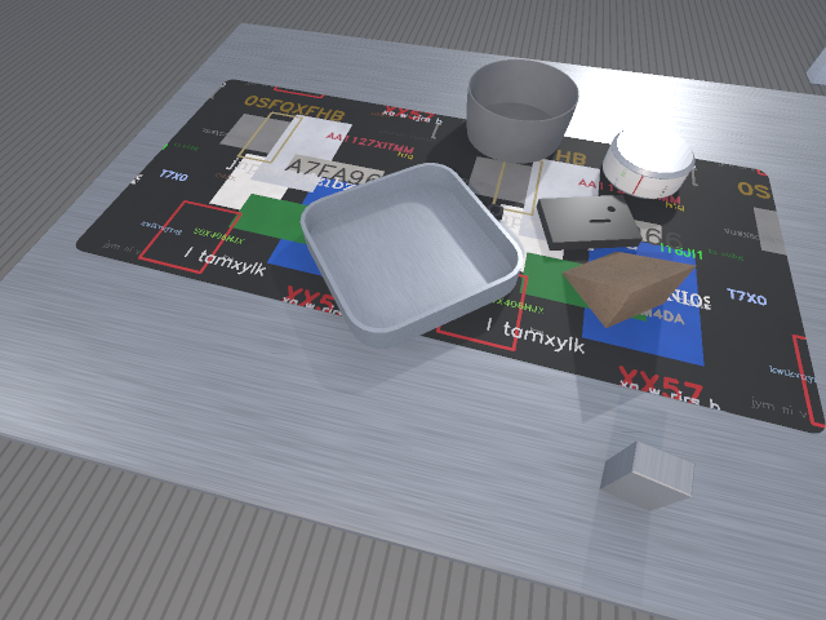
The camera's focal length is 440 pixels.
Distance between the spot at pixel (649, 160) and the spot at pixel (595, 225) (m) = 0.096
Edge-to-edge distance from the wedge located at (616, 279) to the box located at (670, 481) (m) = 0.117
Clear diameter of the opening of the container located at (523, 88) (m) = 0.118
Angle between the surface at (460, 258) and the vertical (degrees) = 90
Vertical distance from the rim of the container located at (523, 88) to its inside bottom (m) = 0.051
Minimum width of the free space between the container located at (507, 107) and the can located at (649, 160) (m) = 0.050
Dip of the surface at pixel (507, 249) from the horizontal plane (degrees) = 86
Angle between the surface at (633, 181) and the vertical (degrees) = 0
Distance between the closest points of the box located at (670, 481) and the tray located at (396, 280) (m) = 0.157
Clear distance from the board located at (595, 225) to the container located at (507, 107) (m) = 0.068
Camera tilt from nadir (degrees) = 33
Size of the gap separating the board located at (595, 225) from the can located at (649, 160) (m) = 0.015
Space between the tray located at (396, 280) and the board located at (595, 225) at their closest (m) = 0.042
